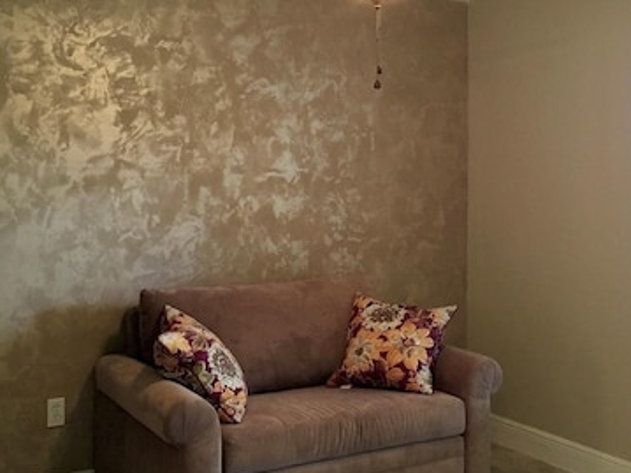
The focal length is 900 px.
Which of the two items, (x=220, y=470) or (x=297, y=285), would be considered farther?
(x=297, y=285)

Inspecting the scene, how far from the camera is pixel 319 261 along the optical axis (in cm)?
477

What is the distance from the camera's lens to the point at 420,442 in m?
3.83

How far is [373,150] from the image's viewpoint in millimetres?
4885

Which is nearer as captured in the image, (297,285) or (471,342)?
(297,285)

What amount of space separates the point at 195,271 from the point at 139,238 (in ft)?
1.08

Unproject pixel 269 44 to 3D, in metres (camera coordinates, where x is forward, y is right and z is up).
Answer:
(4.53, -0.23, 0.97)

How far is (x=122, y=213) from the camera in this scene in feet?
13.9

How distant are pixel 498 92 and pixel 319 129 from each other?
1.05 m

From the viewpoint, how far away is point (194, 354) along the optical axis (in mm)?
3551

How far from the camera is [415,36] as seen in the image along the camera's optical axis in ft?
16.3

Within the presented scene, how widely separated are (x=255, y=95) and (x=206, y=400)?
5.44 feet

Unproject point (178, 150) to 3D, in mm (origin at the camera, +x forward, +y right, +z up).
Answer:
(4336, -656, 414)

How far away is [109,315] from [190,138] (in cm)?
91

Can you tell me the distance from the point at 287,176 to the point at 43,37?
1.37 metres

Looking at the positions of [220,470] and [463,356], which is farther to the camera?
[463,356]

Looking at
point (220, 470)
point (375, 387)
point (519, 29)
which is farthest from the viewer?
point (519, 29)

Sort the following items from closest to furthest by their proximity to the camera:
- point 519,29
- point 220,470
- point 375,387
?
point 220,470 → point 375,387 → point 519,29

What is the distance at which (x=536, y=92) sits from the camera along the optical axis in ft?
15.4

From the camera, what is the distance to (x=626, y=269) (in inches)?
167

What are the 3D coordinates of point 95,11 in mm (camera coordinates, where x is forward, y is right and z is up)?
(4098, -1002, 1027)

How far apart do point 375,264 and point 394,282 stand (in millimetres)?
167

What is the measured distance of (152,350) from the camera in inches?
155
